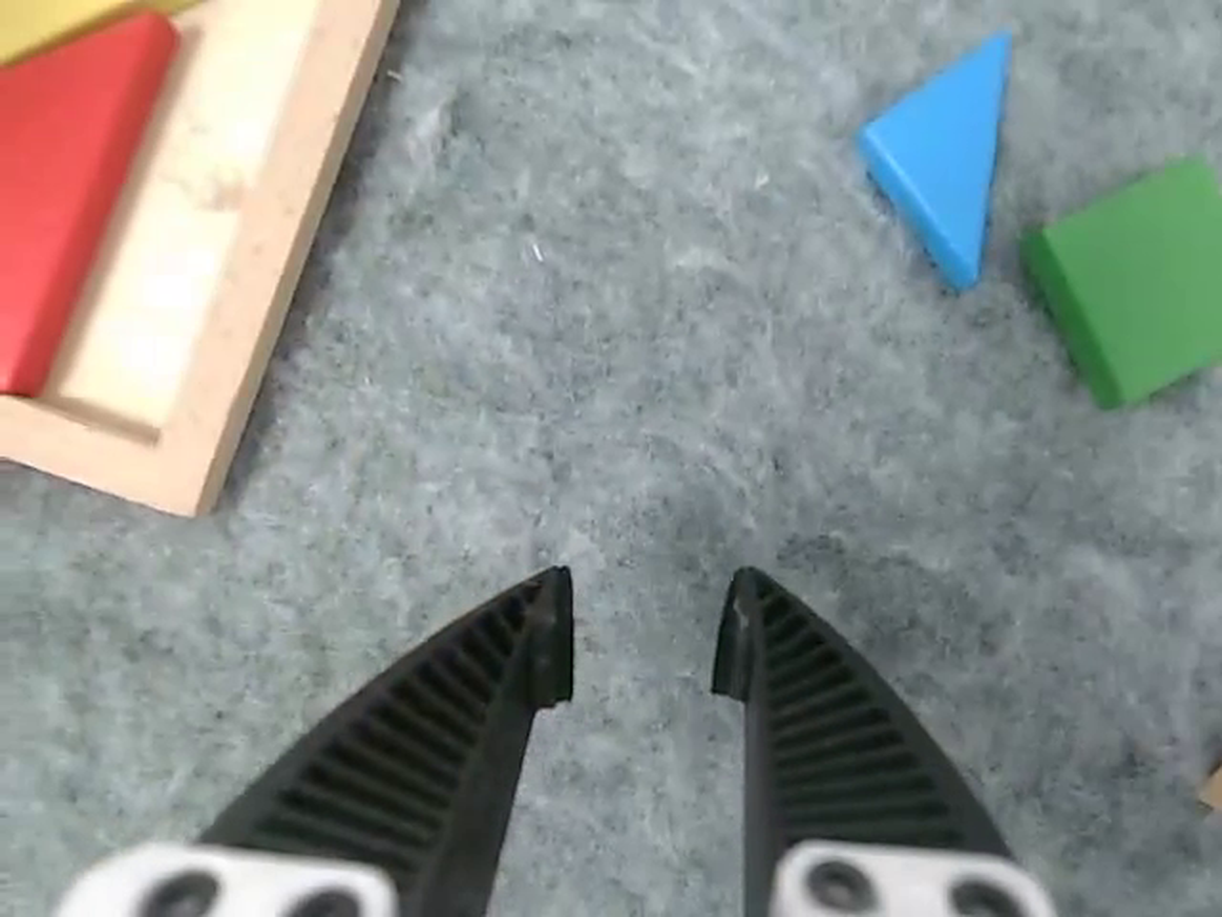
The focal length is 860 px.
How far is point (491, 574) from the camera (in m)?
0.158
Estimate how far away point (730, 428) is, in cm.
16.0
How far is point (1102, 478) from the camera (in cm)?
16.5
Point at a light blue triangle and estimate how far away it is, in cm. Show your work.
Location: (944, 155)
Opposite edges: (858, 144), (995, 162)
Span in the image = √((995 - 858)² + (162 - 144)²) = 138 px
Real span ≈ 2.4 cm
Distance from the camera = focal length × real span / span in the image = 860 × 2.4 / 138 = 15.0 cm
